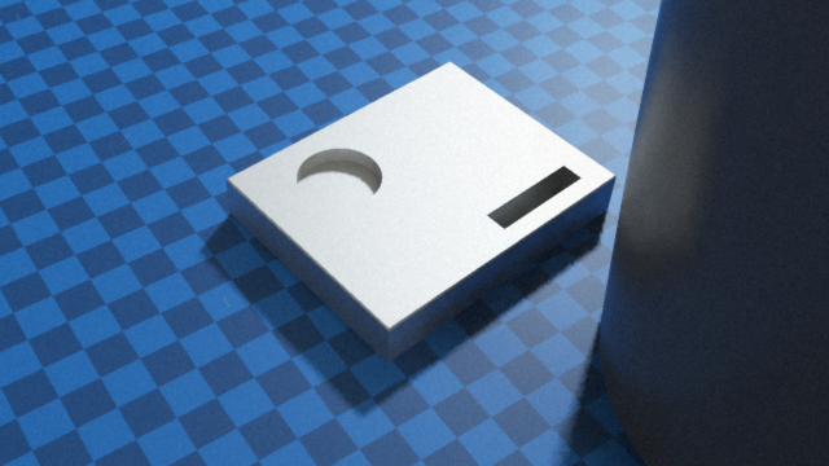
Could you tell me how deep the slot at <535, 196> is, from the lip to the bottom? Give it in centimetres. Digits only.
0.9
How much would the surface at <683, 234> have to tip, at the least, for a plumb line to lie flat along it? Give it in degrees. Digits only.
3
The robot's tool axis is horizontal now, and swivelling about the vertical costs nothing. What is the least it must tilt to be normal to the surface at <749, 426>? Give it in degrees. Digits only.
4
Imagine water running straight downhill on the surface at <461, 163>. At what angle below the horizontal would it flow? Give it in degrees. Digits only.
0
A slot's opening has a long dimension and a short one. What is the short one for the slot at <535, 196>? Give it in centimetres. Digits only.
0.7
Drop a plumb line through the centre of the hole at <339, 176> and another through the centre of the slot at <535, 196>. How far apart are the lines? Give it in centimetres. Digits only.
5.7
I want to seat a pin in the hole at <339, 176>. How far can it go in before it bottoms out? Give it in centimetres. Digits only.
0.5
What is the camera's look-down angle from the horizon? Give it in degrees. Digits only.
47
